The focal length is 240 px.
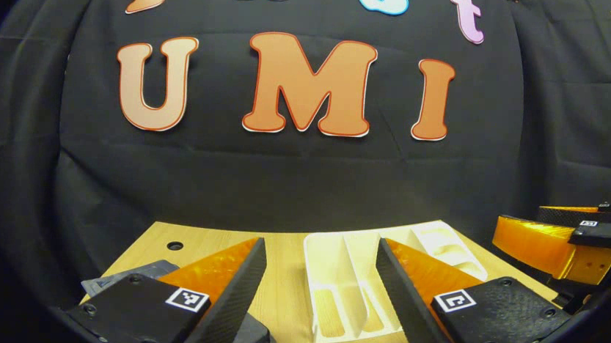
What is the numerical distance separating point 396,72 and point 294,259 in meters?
0.73

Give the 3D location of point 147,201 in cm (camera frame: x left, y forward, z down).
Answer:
(57.8, 71.8, 14.6)

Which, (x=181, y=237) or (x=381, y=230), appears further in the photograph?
(x=181, y=237)

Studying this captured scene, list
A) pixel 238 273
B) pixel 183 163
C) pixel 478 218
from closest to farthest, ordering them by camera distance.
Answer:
pixel 238 273, pixel 183 163, pixel 478 218

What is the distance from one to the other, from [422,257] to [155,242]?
31.79 inches

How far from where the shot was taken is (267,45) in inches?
22.61

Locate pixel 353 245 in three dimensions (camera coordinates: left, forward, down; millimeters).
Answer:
(-108, 515, 197)

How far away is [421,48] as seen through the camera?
0.63 m

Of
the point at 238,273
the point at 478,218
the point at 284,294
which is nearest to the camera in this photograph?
the point at 238,273

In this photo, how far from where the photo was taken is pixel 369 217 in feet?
2.65

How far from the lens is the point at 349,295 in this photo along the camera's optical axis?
0.43 meters

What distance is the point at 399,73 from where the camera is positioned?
65.2cm

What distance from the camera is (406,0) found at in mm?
569

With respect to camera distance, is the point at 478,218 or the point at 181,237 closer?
the point at 181,237

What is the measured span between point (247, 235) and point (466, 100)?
3.245ft

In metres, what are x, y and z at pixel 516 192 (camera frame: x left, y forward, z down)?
(-1.171, 0.921, 0.187)

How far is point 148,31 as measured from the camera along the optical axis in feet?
1.70

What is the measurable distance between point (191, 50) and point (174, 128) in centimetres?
27.8

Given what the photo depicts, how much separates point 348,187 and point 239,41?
24.56 inches

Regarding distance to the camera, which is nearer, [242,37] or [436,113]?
[242,37]

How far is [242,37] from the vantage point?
1.857ft

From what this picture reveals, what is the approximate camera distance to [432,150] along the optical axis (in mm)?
759

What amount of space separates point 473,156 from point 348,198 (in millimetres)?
578
